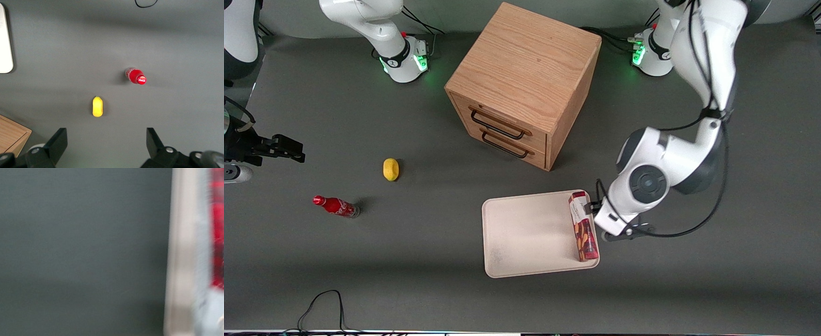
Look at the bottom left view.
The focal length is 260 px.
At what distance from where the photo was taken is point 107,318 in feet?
1.12

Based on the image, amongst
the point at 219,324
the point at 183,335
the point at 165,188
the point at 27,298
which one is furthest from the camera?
the point at 27,298

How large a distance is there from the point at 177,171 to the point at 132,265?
12.4 centimetres

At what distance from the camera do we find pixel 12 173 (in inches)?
12.85

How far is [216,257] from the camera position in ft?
0.68

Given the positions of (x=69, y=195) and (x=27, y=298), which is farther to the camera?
(x=27, y=298)

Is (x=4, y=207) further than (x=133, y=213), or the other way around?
(x=4, y=207)

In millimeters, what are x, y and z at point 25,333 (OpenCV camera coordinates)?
(-117, 112, 364)

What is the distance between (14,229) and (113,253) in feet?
0.41

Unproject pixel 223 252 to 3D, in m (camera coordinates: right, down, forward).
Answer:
(0.091, 0.000, 0.202)

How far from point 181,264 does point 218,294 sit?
4.13 inches

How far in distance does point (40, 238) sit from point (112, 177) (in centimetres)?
11.7

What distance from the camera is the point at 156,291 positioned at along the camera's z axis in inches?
12.76

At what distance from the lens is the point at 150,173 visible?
301 millimetres

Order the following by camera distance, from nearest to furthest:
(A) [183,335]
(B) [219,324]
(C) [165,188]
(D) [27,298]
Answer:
(B) [219,324], (C) [165,188], (A) [183,335], (D) [27,298]

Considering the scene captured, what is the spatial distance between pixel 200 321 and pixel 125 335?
14.2 centimetres

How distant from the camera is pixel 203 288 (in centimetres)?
22.4

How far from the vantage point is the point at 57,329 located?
1.167 ft

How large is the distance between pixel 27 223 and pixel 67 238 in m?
0.05

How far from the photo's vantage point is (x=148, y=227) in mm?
312

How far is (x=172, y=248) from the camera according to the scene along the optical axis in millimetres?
310

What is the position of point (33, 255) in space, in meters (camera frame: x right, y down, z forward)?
(-0.097, 0.005, 0.341)
